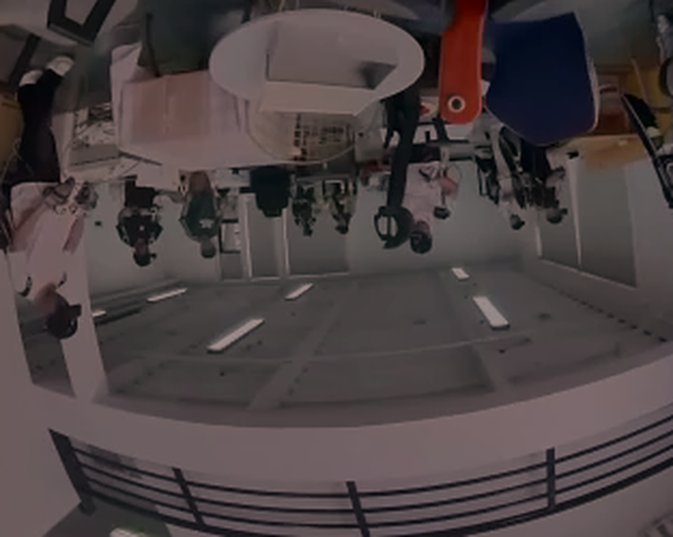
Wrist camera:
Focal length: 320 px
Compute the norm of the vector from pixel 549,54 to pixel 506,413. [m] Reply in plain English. Pixel 506,413 lies at a distance from pixel 549,54 of about 2.21 m.
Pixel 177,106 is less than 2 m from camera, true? Yes.
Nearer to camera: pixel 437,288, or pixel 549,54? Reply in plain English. Checking pixel 437,288 against pixel 549,54, the one with less depth is pixel 549,54.
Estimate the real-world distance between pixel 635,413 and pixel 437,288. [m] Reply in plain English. The actual distance between pixel 635,413 and pixel 437,288 is close to 3.15 m.
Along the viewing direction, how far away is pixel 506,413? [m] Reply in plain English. The estimated depth of pixel 506,413 from the camera is 2.03 m.
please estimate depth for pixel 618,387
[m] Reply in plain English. The depth at pixel 618,387 is 1.84 m.
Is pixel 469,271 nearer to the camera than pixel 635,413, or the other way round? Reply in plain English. Of pixel 635,413 and pixel 469,271, the shallower in depth is pixel 635,413.
